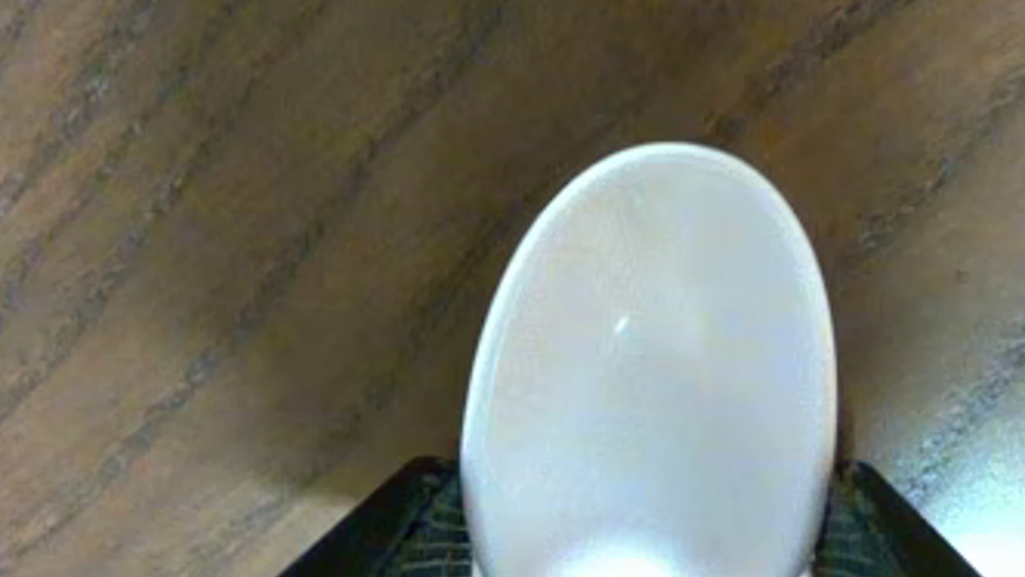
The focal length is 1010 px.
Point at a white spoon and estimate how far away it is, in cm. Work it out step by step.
Pixel: (649, 436)
Opposite edges: (464, 438), (832, 438)
Apparent span = 832 − 464 = 368 px
Real span ≈ 3.4 cm
Depth = focal length × real span ÷ apparent span = 1010 × 3.4 ÷ 368 = 9.3 cm
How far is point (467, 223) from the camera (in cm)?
9.5
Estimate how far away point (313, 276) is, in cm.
9.8
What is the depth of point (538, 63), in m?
0.092
